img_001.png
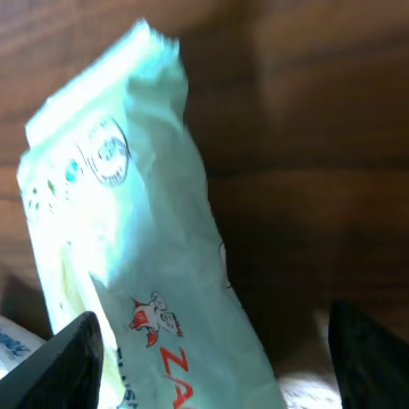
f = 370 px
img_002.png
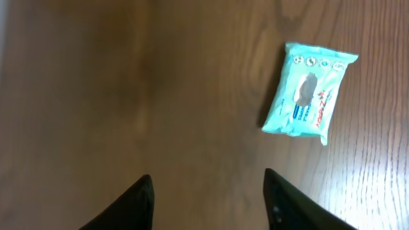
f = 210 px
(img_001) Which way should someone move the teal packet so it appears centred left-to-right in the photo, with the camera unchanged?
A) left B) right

B

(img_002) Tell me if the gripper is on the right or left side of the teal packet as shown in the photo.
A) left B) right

A

